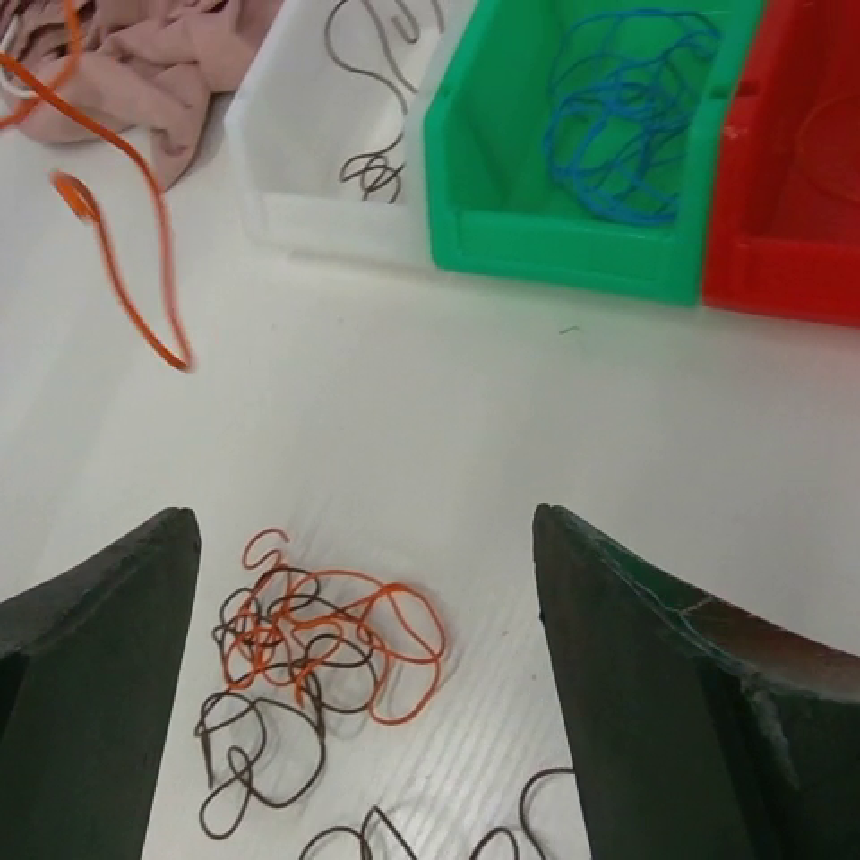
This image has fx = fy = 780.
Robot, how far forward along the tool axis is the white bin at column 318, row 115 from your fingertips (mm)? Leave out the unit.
324

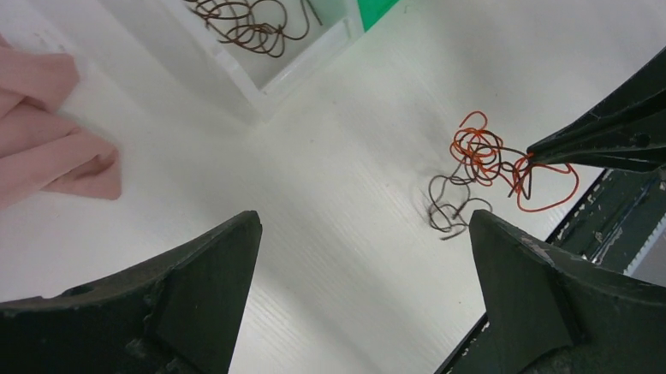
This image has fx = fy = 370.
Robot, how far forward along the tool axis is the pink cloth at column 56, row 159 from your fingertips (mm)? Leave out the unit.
85

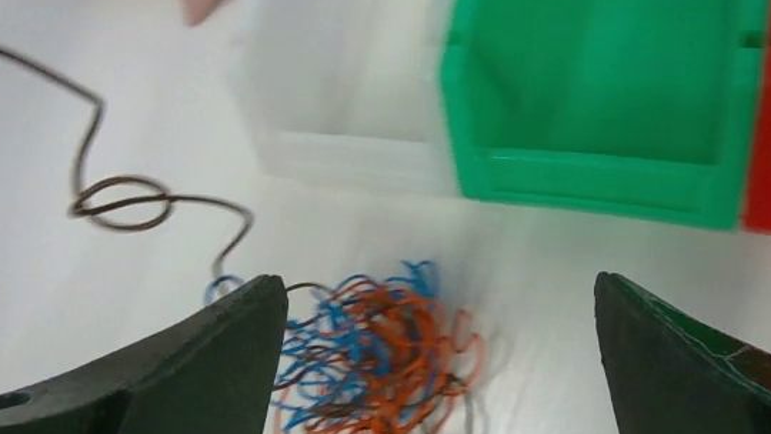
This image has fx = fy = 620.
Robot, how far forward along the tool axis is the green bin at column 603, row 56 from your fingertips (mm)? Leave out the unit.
177

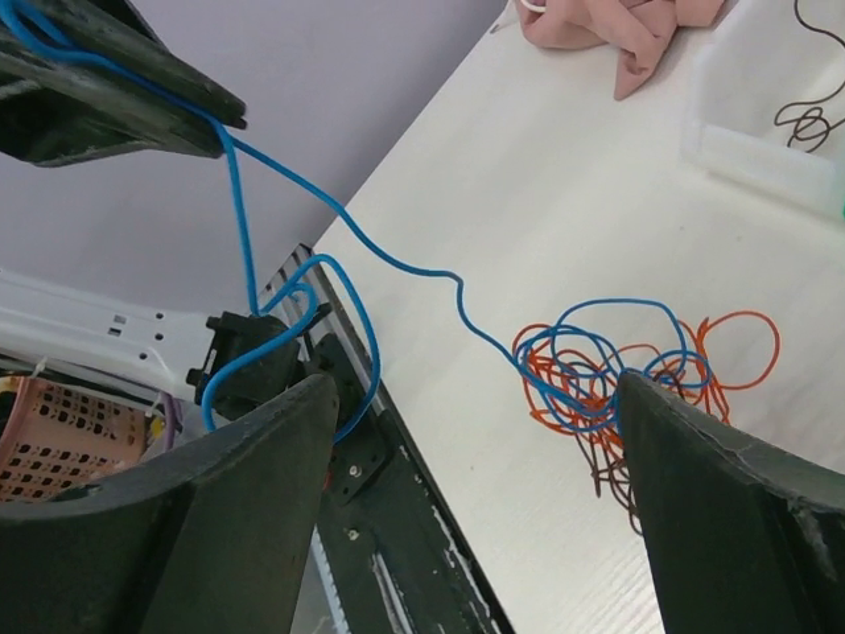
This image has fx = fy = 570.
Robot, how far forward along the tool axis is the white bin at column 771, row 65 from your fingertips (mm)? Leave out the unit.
288

